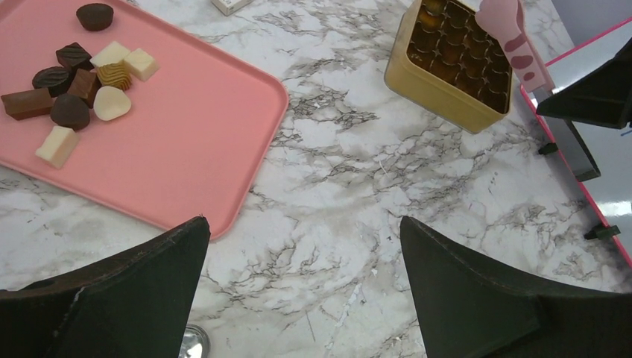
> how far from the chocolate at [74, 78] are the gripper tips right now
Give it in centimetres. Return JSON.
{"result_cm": 32.1}
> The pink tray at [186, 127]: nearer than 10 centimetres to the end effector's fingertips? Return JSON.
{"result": false}
